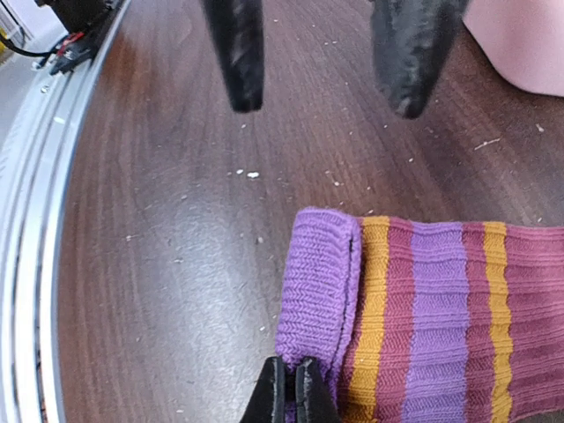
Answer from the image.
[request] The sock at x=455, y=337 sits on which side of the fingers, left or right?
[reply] right
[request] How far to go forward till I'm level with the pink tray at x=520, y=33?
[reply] about 6.6 centimetres
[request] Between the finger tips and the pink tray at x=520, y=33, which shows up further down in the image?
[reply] the finger tips
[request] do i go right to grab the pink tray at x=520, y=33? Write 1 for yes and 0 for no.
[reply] 1
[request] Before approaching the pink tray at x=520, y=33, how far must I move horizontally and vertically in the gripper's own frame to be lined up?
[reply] 11.7 centimetres right and 12.9 centimetres up
